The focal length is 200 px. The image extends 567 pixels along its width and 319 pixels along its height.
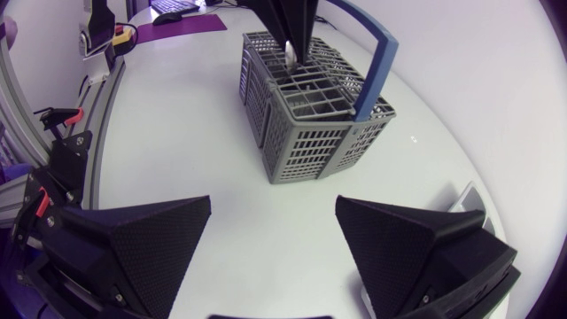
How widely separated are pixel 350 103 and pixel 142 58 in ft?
1.726

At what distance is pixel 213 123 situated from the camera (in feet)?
1.027

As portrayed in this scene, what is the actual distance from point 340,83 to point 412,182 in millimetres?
243

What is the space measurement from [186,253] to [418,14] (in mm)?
844

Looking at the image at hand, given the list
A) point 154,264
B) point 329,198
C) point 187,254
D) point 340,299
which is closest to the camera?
point 154,264

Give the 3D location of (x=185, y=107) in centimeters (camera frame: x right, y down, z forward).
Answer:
(-15.8, -7.4, 32.5)

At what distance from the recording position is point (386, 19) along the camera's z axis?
1.924 feet

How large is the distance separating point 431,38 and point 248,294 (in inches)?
32.29

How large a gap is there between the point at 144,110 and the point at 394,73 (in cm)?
81.3

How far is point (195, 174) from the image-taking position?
0.827 ft

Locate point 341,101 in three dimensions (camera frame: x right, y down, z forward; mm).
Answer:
(68, -49, 195)

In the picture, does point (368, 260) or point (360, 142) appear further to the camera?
point (360, 142)

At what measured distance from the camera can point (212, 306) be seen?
156 mm

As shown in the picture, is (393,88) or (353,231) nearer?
(353,231)

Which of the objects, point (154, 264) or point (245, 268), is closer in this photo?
point (154, 264)

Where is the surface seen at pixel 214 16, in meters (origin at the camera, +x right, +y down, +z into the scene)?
(-0.255, -0.560, 0.686)

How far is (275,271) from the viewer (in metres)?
0.194

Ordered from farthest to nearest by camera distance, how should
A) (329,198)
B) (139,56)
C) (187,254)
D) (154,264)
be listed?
(139,56) > (329,198) > (187,254) > (154,264)

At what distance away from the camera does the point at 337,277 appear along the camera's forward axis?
0.197m

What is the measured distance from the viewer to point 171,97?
337mm

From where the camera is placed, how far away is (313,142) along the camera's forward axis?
0.660 ft

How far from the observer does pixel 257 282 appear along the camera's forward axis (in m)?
0.183

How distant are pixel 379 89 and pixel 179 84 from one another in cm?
36.3
